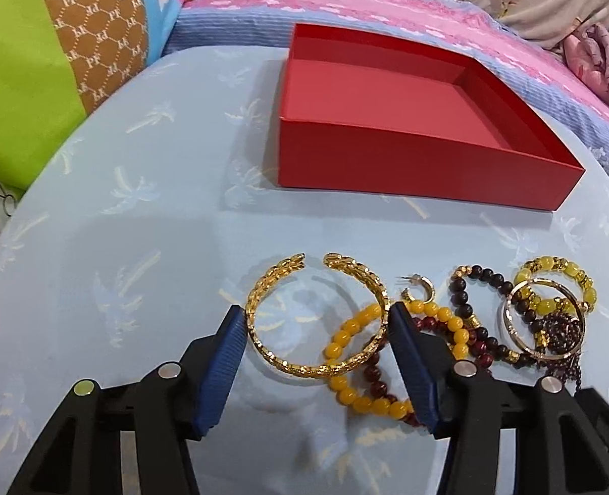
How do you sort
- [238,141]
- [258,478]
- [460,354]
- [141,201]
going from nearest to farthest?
[258,478] → [460,354] → [141,201] → [238,141]

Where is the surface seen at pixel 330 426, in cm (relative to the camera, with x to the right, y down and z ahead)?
(1.0, 7.4, 11.4)

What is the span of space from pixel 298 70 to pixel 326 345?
0.962ft

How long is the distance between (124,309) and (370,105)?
0.863 ft

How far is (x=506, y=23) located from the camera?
794 millimetres

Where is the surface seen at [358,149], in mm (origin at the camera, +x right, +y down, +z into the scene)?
(31, -55, 168)

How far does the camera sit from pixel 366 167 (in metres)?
0.18

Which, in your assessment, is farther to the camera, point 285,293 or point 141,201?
point 141,201

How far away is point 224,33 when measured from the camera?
37.6 centimetres

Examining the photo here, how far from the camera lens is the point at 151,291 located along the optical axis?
141mm

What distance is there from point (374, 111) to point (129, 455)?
0.30 m

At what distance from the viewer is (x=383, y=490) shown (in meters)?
0.10

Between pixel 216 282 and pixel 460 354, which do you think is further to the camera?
pixel 216 282

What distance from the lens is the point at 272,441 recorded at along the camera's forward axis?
10.8 cm

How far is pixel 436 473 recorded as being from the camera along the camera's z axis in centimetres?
10.0

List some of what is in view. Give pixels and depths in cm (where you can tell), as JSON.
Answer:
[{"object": "tabletop", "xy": [112, 253], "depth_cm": 15.0}, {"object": "cuff", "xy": [263, 334]}]

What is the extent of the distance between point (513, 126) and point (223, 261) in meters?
0.31

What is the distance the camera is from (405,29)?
39.8 cm
